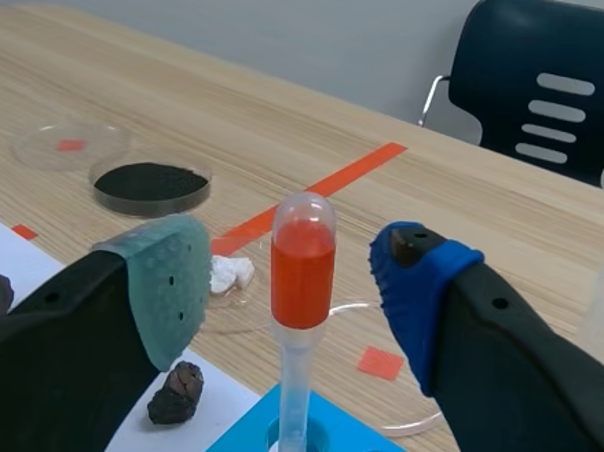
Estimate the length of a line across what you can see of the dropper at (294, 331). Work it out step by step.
Actual span ≈ 1.1 cm
Endpoints: (273, 331), (324, 331)
Span in pixels = 324 - 273 = 51 px
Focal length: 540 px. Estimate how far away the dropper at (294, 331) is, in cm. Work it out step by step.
Distance from the camera = focal length × actual span / span in pixels = 540 × 1.1 / 51 = 11.6 cm
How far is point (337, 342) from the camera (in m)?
0.298
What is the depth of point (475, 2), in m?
1.077
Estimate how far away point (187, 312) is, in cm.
10.0
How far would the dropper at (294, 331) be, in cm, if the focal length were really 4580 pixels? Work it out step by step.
Distance from the camera = focal length × actual span / span in pixels = 4580 × 1.1 / 51 = 98.8 cm
